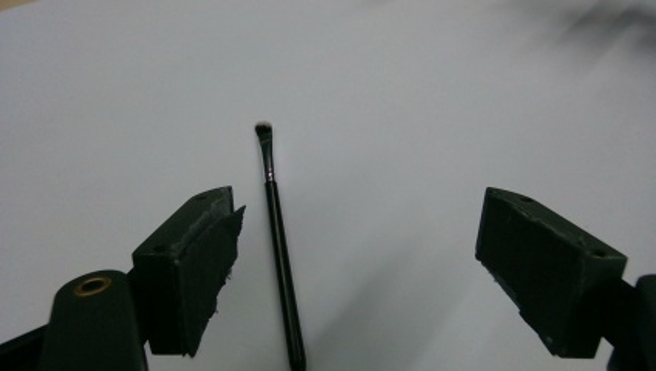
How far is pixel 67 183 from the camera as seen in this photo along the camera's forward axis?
0.652 feet

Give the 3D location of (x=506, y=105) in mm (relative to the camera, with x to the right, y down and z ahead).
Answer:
(140, -63, 261)

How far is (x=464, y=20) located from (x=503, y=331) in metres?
0.292

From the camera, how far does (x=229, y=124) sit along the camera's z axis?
0.767ft

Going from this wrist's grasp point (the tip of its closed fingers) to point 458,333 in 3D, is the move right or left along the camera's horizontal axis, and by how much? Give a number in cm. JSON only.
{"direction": "right", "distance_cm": 5.4}

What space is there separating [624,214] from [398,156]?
0.145 metres

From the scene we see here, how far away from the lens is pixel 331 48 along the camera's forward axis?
0.291 meters

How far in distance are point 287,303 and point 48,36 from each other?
11.96 inches

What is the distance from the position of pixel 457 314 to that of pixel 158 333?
144 millimetres

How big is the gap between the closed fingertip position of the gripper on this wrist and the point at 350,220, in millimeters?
83

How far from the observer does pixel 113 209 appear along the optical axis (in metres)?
0.190

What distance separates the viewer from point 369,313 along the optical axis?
16.5cm

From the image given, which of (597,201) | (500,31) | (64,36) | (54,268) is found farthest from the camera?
(500,31)

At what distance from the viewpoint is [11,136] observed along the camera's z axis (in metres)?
0.216

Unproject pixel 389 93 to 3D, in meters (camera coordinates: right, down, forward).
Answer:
(0.047, -0.072, 0.261)

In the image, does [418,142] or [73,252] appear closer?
[73,252]

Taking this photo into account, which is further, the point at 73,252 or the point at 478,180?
the point at 478,180

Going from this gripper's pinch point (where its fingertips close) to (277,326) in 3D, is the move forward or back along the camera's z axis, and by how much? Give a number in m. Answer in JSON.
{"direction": "forward", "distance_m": 0.045}

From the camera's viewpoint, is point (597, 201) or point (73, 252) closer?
point (73, 252)

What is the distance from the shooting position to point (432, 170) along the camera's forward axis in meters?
0.220

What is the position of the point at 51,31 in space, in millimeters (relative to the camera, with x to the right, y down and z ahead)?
(-234, -131, 283)

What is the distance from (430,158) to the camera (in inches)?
8.90

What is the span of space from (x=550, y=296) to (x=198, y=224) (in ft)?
0.263

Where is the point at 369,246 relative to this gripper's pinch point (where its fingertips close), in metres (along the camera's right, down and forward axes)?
(0.013, 0.026, 0.073)

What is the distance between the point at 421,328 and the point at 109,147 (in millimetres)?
216

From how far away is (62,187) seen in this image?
19.7 centimetres

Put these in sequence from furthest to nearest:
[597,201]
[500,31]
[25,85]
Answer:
1. [500,31]
2. [25,85]
3. [597,201]
